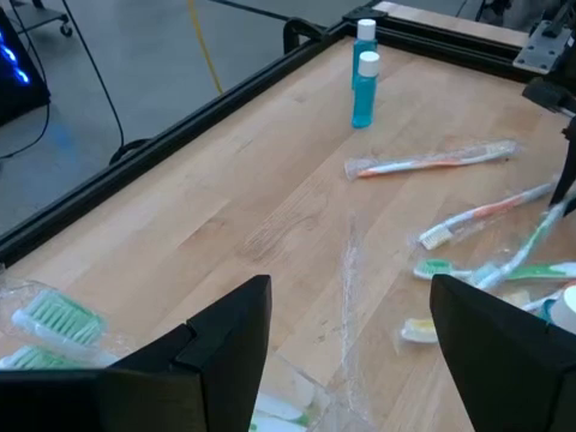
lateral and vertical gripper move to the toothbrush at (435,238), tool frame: Right by 0.11 meters and down by 0.09 meters.
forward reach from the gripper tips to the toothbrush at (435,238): 0.25 meters.
